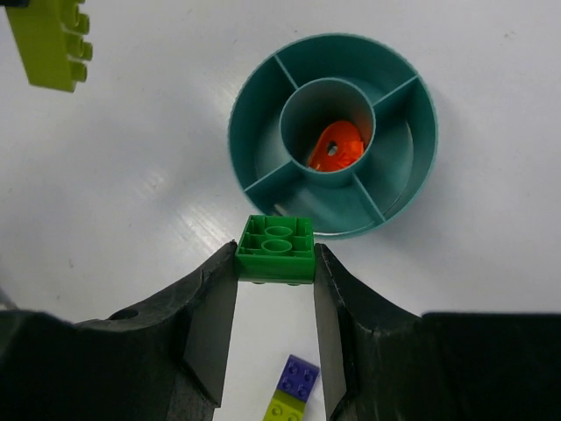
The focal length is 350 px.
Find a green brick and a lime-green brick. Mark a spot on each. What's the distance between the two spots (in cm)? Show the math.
Green brick: pixel (275, 247), depth ~ 14.7 cm
Lime-green brick: pixel (49, 28), depth ~ 14.5 cm
Gap across the image ~ 13.4 cm
Depth gap = 14.7 - 14.5 = 0.2 cm
Distance = sqrt(gap across the image**2 + depth gap**2) = sqrt(13.4**2 + 0.2**2) = 13.4 cm
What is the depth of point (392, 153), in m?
0.308
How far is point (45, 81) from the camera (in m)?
0.164
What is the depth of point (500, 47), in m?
0.317
